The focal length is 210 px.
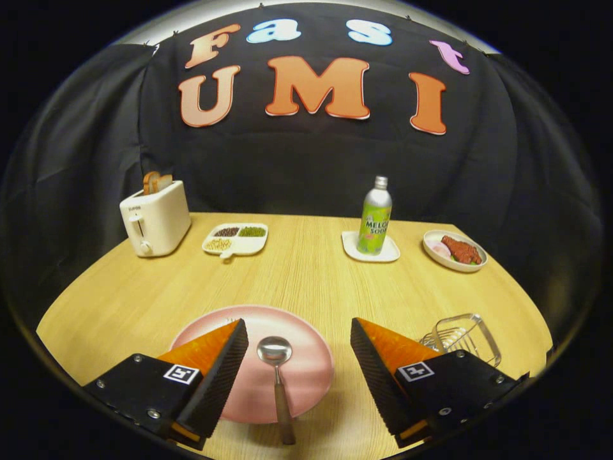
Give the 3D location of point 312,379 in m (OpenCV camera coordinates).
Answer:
(0.009, 0.200, 0.185)

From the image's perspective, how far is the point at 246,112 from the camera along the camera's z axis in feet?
2.102

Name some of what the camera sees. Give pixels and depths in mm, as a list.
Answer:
- light wooden table (300, 274): 406 mm
- round pink plate (306, 376): 190 mm

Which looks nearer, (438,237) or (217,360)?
(217,360)

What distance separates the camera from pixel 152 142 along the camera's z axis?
712 mm

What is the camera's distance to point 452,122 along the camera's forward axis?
0.562 meters

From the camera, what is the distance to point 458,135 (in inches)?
22.95

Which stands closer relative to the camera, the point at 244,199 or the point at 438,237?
the point at 438,237

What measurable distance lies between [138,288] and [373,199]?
539 mm

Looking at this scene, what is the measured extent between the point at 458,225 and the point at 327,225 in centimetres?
62.5

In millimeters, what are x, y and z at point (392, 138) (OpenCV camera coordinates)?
(309, -379, 640)

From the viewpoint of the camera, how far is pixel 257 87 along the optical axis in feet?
1.927

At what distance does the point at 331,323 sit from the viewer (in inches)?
11.26

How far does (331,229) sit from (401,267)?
0.258 metres

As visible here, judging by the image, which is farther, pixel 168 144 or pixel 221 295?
pixel 168 144

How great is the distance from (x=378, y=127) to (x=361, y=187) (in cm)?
26.9

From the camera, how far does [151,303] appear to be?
28.3cm

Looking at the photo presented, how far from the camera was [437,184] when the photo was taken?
69.7 centimetres
